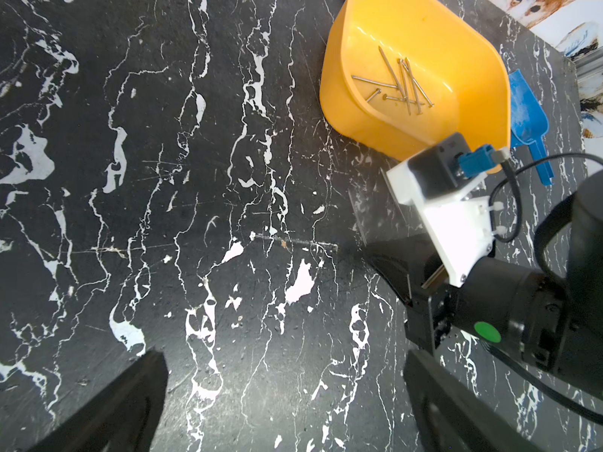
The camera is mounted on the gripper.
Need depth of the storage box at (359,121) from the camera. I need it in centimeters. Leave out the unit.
24.6
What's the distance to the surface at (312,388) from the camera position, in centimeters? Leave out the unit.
24.6
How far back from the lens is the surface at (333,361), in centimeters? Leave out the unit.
25.9
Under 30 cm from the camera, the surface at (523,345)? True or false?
true
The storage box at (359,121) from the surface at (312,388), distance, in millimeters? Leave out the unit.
245
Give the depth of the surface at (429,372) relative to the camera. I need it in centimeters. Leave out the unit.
8.7
